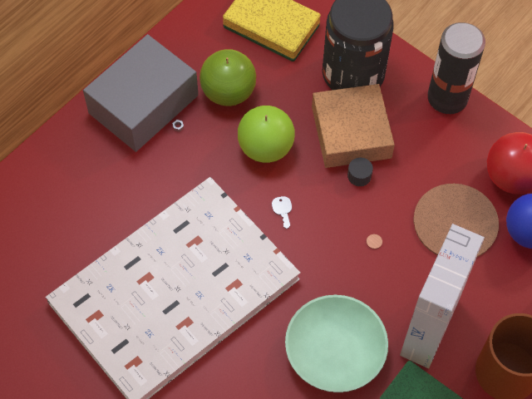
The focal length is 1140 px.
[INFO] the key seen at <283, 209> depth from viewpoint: 5 feet
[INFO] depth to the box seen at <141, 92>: 5 feet
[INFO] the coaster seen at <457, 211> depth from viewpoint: 5 feet
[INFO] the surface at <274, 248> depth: 4 feet
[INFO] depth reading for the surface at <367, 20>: 5 feet
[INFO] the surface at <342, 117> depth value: 5 feet
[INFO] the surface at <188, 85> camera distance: 5 feet
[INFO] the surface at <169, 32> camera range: 5 feet
